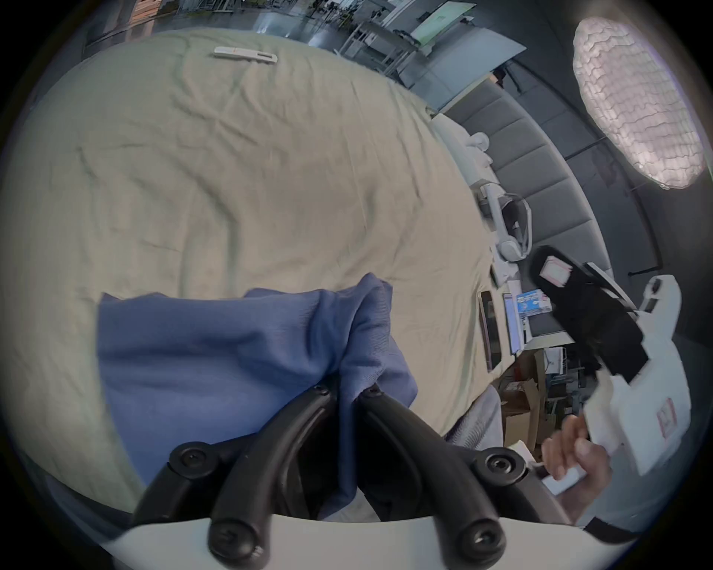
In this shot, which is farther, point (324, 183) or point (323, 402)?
point (324, 183)

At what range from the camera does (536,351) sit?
1380 millimetres

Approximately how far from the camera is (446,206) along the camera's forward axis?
1.340 feet

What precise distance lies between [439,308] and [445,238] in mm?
144

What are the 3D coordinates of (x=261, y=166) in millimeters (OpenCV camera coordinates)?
(-107, -135, 198)

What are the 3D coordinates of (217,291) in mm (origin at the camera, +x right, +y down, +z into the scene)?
(-113, 4, 147)

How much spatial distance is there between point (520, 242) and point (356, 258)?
62.8cm

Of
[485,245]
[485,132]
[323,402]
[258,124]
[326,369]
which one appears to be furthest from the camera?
[485,132]

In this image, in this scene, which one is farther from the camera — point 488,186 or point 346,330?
point 488,186

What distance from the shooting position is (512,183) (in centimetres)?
58.8

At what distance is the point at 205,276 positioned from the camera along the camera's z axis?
144 mm

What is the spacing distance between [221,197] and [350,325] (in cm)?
17.4

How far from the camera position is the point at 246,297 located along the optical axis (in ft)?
0.518

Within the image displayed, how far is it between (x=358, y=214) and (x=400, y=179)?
0.151 meters

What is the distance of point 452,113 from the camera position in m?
0.753

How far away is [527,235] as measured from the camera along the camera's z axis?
49.6cm

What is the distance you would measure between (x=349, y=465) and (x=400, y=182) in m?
0.385

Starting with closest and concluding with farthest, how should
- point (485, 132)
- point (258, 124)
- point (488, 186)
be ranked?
point (258, 124) < point (488, 186) < point (485, 132)

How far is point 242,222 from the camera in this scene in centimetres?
17.3

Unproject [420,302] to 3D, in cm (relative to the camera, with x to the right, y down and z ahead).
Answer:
(8.7, 2.3, 27.7)

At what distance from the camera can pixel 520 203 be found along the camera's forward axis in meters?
0.505

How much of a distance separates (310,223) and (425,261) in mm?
181

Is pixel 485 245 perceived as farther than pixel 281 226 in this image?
Yes
